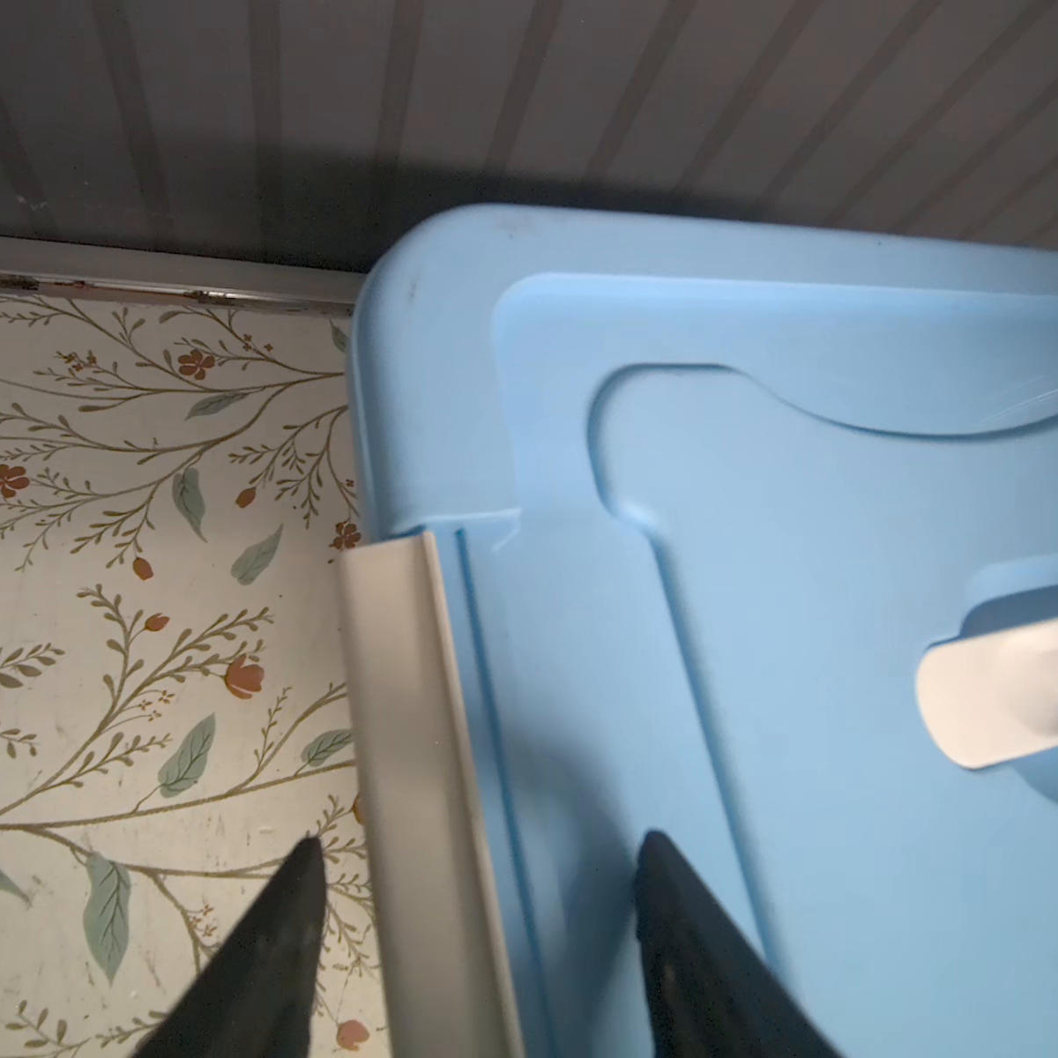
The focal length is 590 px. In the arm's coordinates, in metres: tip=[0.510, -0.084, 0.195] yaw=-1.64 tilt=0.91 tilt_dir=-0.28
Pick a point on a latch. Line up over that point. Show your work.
Latch: pixel (402, 697)
Where the gripper would land: (474, 872)
Error right in the picture ≈ -0.013 m
Error up in the picture ≈ 0.024 m
Picture right, in the arm's axes = (cos(yaw), sin(yaw)) = (cos(-1.64), sin(-1.64)) = (-0.069, -0.998)
Picture up, in the arm's axes = (-sin(yaw), cos(yaw)) = (0.998, -0.069)
Move = error right × picture right + error up × picture up = -0.013 × (-0.069, -0.998) + 0.024 × (0.998, -0.069) = (0.025, 0.011) m
New position = tip + move = (0.510, -0.084) + (0.025, 0.011) = (0.535, -0.073) m
Distance to move = √(0.025² + 0.011²) = 0.027 m
Lined up before moving (within 0.02 m)? 0.027 ≥ 0.02, so no
